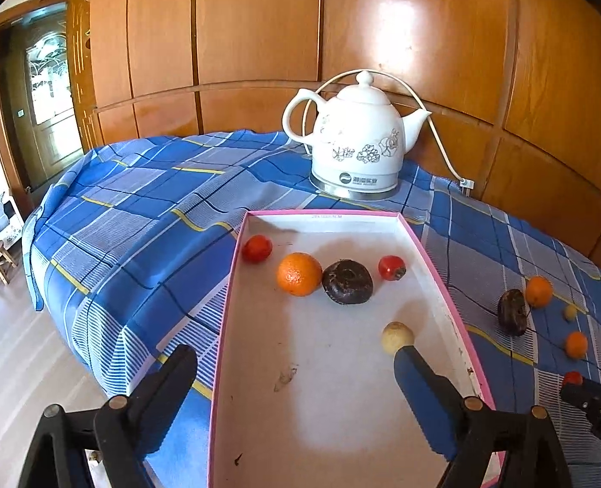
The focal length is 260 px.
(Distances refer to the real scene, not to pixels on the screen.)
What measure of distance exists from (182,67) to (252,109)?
0.295 meters

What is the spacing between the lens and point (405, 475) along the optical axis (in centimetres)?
11.2

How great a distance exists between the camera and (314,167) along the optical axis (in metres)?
0.422

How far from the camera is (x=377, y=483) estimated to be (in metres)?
0.110

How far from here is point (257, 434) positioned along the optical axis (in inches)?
5.42

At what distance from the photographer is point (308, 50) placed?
1.539 ft

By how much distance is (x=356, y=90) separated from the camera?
342mm

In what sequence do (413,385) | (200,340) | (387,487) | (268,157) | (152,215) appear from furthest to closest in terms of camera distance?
(268,157) → (152,215) → (200,340) → (387,487) → (413,385)

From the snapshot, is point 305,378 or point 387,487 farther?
point 305,378

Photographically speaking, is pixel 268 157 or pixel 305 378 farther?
pixel 268 157

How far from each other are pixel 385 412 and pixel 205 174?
0.465 meters

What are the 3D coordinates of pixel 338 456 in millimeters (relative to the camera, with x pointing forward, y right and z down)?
(126, 26, 134)

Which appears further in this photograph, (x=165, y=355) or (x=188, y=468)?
(x=165, y=355)

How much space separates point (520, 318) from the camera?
0.630ft

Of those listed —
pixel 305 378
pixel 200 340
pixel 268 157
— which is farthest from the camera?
pixel 268 157

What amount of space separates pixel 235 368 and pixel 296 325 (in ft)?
0.206

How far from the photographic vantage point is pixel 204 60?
0.572 metres

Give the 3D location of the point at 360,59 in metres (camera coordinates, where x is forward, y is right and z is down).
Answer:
(0.439, 0.125, -0.387)

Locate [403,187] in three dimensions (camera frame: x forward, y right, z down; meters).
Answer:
(0.443, 0.185, -0.104)

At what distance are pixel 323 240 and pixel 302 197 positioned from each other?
0.366 feet

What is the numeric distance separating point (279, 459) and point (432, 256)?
264 millimetres

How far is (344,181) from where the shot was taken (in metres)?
0.387

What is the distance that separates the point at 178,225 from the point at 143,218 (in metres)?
0.093
